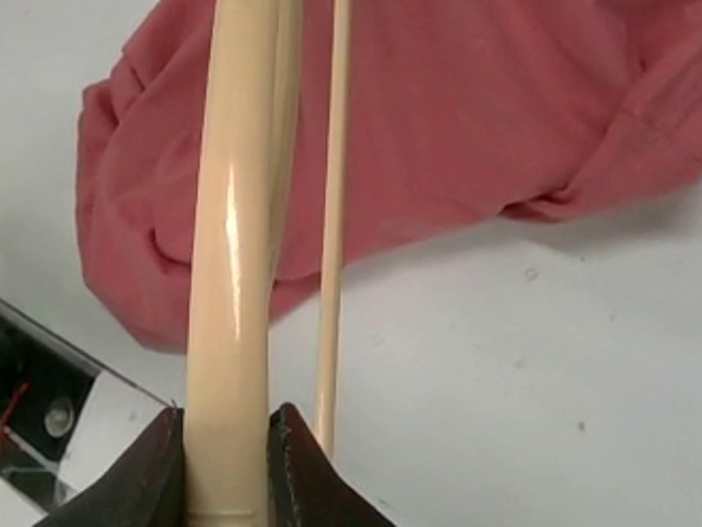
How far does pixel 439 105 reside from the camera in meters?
0.46

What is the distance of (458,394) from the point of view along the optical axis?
0.45m

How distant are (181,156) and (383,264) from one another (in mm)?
143

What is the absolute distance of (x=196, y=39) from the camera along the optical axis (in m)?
0.56

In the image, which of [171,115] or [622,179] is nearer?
[622,179]

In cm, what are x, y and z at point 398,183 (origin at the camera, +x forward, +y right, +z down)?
(46.6, 2.5, -4.3)

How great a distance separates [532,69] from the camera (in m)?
0.44

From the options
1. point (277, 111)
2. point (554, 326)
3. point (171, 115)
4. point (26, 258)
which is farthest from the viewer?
point (26, 258)

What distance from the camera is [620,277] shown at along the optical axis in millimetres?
422

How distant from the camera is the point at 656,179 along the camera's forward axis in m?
0.39

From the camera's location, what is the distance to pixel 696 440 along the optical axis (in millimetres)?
386

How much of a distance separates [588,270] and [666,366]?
0.06m

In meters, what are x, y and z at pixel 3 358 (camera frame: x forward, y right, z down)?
(0.616, -0.266, 0.072)

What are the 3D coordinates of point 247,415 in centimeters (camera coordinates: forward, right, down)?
(12.3, -1.5, 2.3)

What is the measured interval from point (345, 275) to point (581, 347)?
0.15 meters

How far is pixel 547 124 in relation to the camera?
428 mm

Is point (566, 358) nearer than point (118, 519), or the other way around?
point (118, 519)

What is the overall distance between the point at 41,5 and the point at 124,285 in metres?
0.36

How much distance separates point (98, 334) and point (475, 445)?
307mm

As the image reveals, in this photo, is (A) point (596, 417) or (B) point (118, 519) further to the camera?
(A) point (596, 417)

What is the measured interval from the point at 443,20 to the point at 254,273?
35.3cm

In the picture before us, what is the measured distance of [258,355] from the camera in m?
0.13

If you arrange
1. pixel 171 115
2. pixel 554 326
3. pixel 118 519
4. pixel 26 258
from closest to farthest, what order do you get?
pixel 118 519 → pixel 554 326 → pixel 171 115 → pixel 26 258
